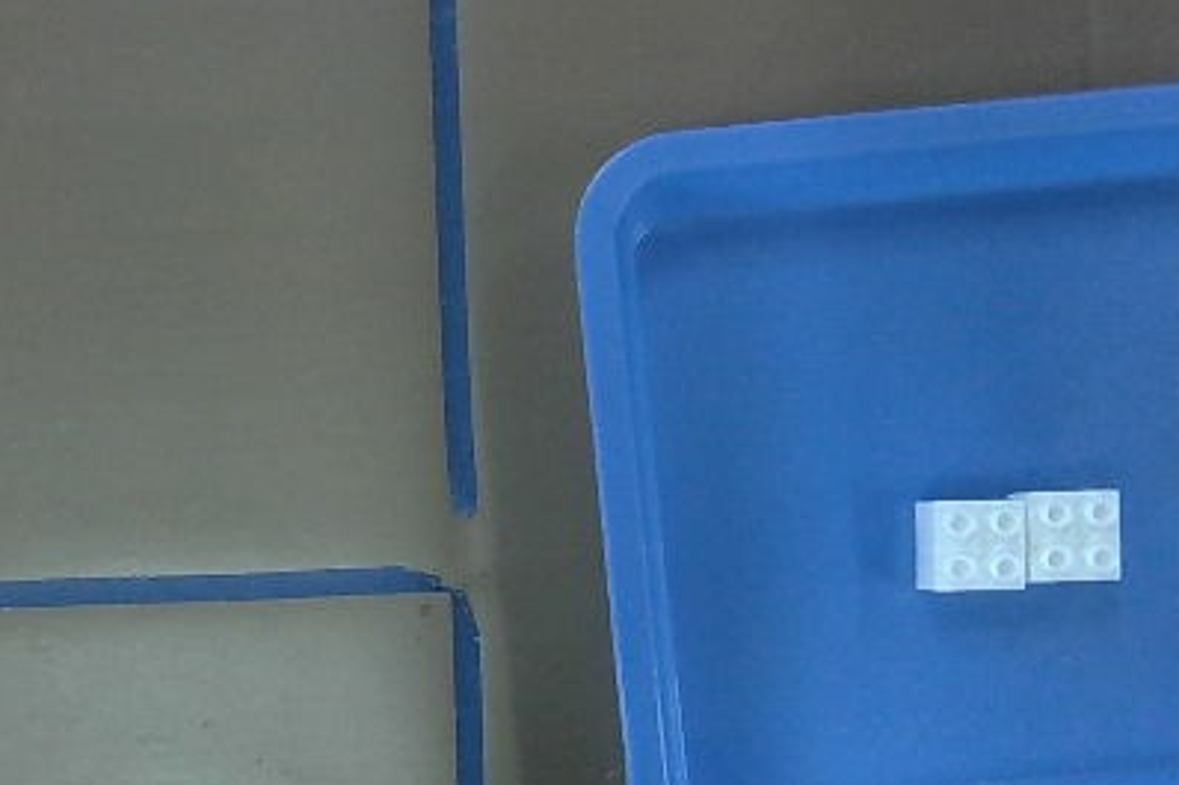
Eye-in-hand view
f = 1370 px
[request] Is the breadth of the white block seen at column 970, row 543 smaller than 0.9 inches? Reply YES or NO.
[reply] NO
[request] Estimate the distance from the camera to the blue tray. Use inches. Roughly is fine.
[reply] 20 inches
